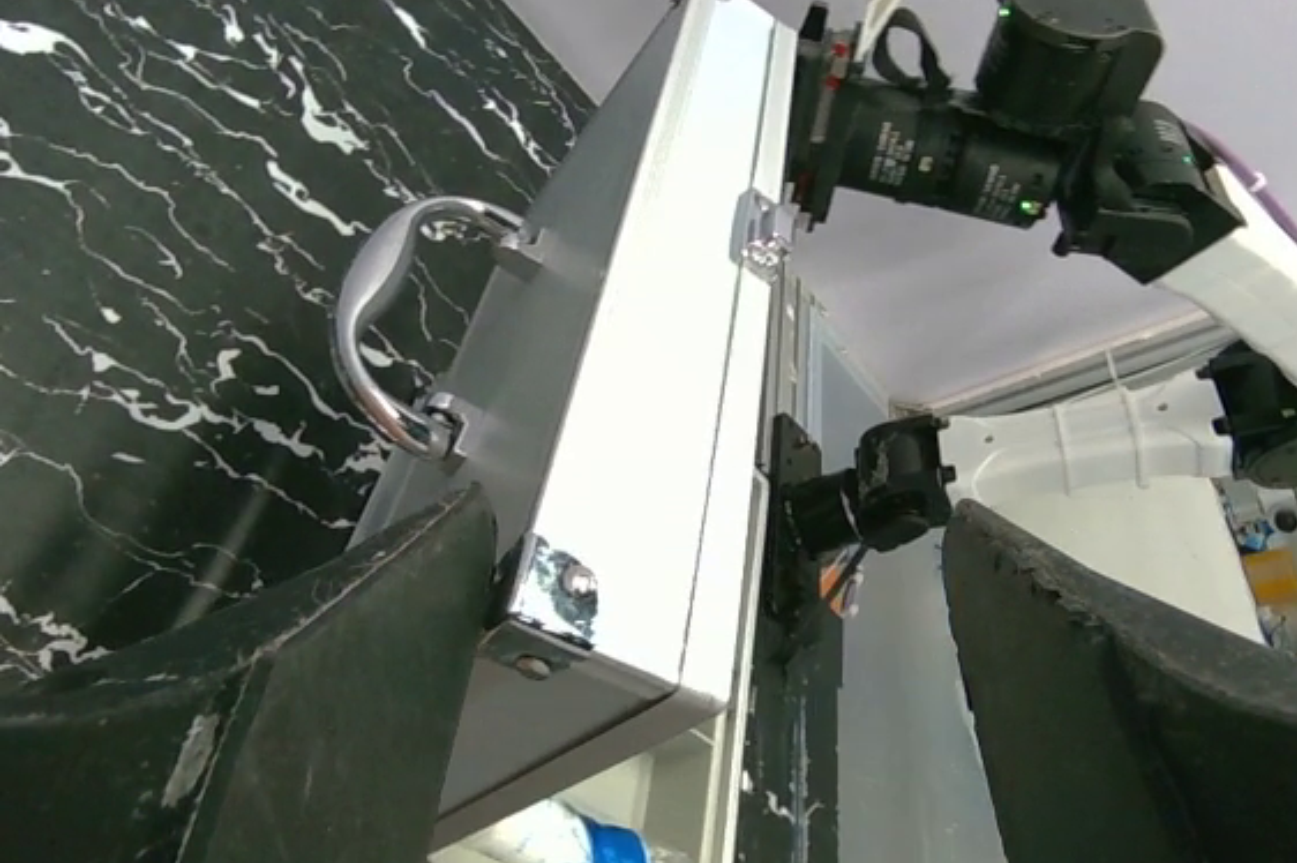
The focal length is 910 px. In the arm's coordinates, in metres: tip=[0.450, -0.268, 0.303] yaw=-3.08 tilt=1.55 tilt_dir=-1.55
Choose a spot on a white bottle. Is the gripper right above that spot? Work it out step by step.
White bottle: at (596, 859)
Where the gripper would land: (623, 537)
Offset right in the image ≈ 0.162 m (as if seen from straight overhead; perspective puts the point's pixel left of the landing spot)
Offset up in the image ≈ -0.012 m
Image right, in the arm's axes = (cos(yaw), sin(yaw)) = (cos(-3.08), sin(-3.08)) = (-0.998, -0.062)
Image up, in the arm's axes = (-sin(yaw), cos(yaw)) = (0.062, -0.998)
Move = offset right * image right + offset up * image up = 0.162 * (-0.998, -0.062) + (-0.012) * (0.062, -0.998) = (-0.162, 0.002) m
New position = tip + move = (0.450, -0.268) + (-0.162, 0.002) = (0.288, -0.266) m
Distance to move = sqrt((-0.162)^2 + 0.002^2) = 0.162 m
Lined up (within 0.02 m)? 0.162 >= 0.02, so no
